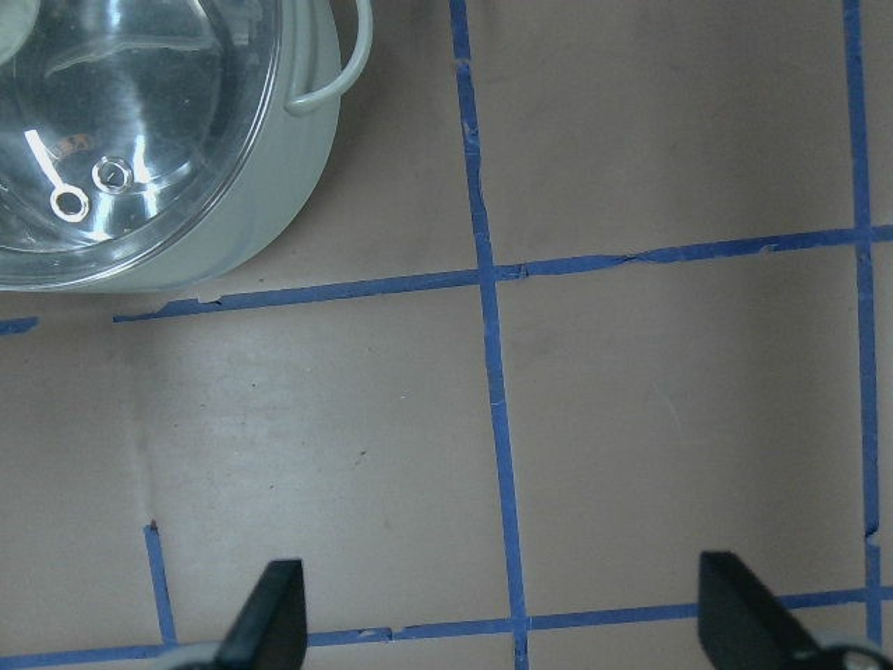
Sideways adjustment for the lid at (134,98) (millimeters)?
187 mm left
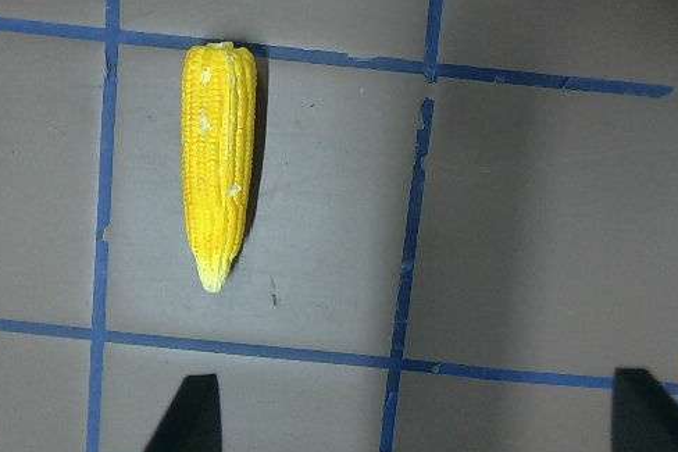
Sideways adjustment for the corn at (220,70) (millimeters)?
110 mm left
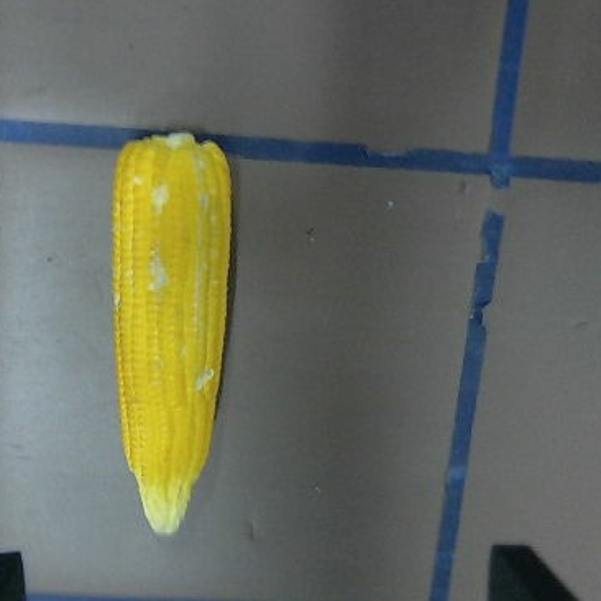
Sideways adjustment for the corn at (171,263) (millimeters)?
20 mm left
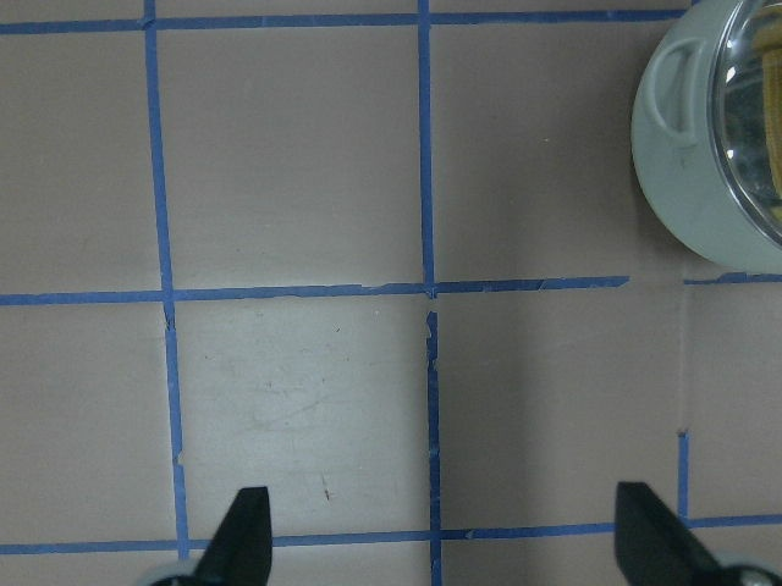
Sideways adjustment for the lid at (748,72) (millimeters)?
223 mm right
